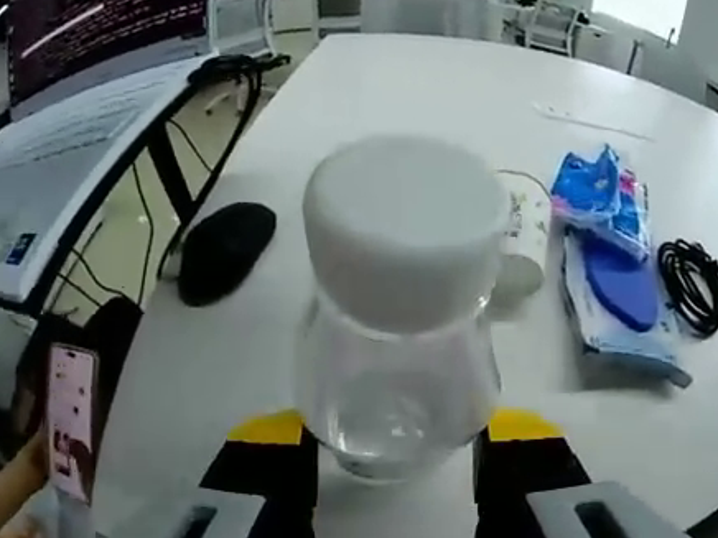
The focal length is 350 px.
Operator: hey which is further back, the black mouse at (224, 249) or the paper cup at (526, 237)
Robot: The black mouse.
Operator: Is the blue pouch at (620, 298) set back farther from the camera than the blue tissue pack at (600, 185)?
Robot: No.
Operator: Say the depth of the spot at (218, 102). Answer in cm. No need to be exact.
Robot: 239 cm.
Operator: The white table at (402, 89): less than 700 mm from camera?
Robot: Yes.
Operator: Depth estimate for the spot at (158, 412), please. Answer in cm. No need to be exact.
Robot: 19 cm.
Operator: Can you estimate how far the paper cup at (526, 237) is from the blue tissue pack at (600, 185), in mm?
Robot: 162 mm.
